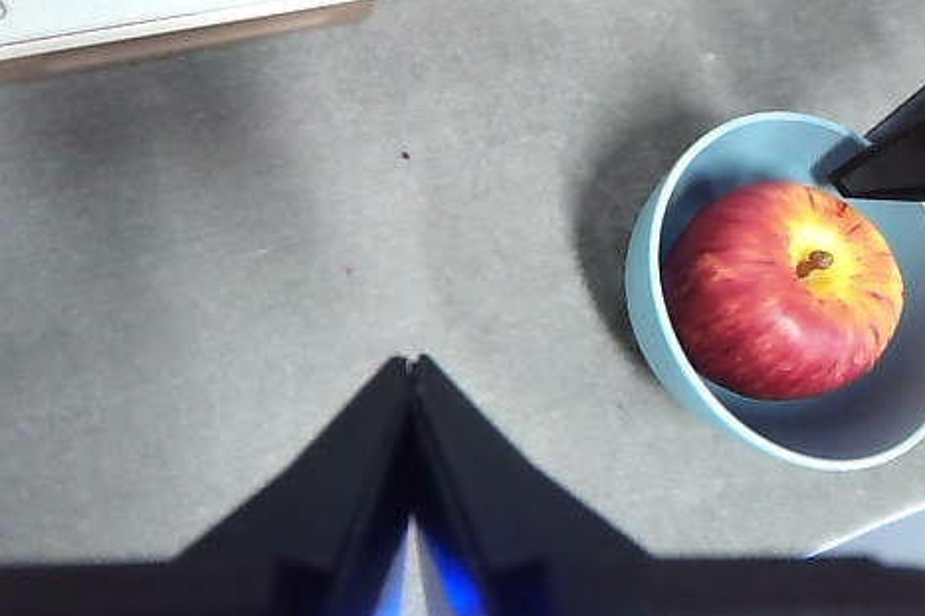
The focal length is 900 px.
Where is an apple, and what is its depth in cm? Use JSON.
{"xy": [783, 286], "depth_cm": 29.4}
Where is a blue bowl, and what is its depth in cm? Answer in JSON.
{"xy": [854, 428], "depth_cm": 30.9}
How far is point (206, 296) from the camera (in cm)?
30.7
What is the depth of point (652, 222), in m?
0.298
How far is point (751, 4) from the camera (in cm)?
40.0
